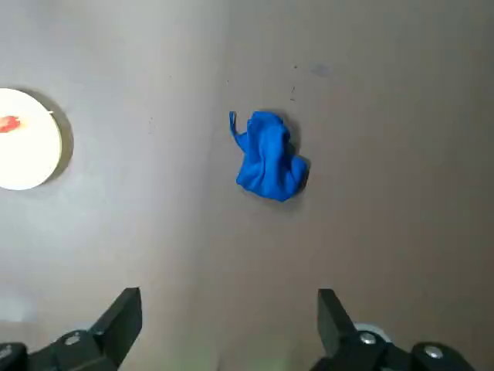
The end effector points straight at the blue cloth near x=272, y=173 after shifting 4.9 cm right and 3.5 cm up.
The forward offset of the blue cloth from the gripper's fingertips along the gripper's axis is 37.0 cm.
